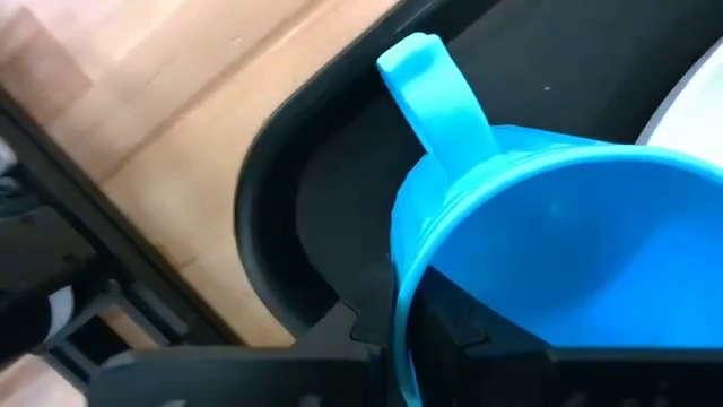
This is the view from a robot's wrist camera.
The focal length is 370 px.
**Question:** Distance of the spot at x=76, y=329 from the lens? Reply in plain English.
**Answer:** Along the camera's viewing axis, the spot at x=76, y=329 is 0.177 metres out.

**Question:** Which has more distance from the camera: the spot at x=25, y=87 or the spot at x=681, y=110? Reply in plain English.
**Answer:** Of the spot at x=681, y=110 and the spot at x=25, y=87, the more distant from the viewpoint is the spot at x=25, y=87.

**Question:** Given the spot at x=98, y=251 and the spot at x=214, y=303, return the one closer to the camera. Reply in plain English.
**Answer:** For the spot at x=98, y=251 versus the spot at x=214, y=303, closer to the camera is the spot at x=98, y=251.

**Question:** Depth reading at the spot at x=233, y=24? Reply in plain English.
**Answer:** In this image, the depth of the spot at x=233, y=24 is roughly 0.148 metres.

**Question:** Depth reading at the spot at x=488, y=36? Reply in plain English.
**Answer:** From where the picture was taken, the spot at x=488, y=36 is about 0.143 metres away.

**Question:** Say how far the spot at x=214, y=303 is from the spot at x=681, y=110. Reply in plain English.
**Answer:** Straight-line distance, the spot at x=214, y=303 to the spot at x=681, y=110: 0.227 metres.

